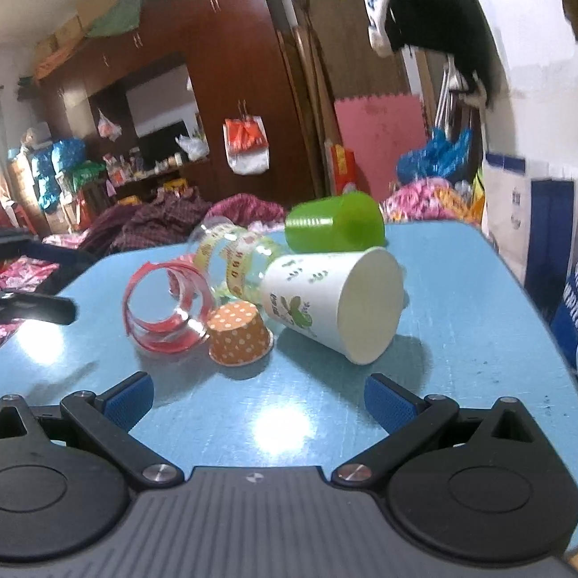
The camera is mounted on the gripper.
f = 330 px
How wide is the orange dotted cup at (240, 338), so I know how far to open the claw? 4.5 centimeters
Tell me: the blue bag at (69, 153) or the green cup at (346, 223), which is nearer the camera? The green cup
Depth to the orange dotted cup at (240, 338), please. 22.6 centimeters
